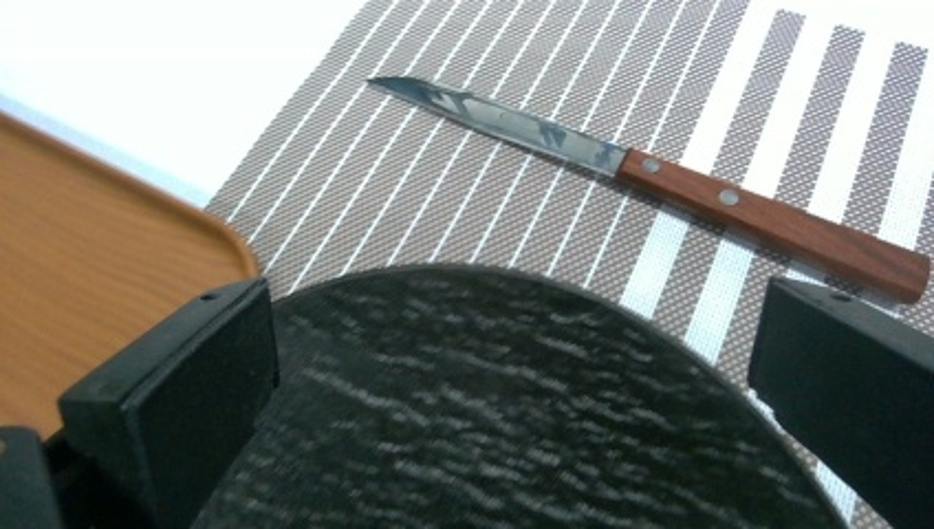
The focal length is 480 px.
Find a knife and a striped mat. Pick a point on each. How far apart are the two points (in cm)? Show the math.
Knife: pixel (661, 184), depth ≈ 16.0 cm
Striped mat: pixel (441, 188), depth ≈ 17.6 cm
Gap in the image plane ≈ 7.5 cm
Depth gap = 17.6 - 16.0 = 1.6 cm
Straight-line distance = sqrt(gap in the image plane^2 + depth gap^2) = sqrt(7.5^2 + 1.6^2) = 7.7 cm
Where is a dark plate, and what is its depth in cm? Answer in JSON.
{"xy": [518, 406], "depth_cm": 13.0}
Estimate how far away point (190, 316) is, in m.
0.07
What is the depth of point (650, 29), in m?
0.20
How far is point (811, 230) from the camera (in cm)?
15.0
